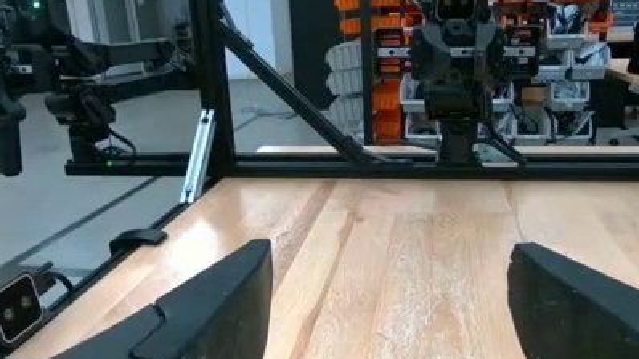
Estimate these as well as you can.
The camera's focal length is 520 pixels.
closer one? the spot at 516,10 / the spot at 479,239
The nearer to the camera, of the spot at 516,10 and the spot at 479,239, is the spot at 479,239.
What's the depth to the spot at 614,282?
Judging by eye, the spot at 614,282 is 8.0 cm from the camera.
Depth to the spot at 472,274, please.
Judging by eye, the spot at 472,274 is 48.2 cm from the camera.
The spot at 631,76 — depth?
From the lens, the spot at 631,76 is about 201.4 cm away.
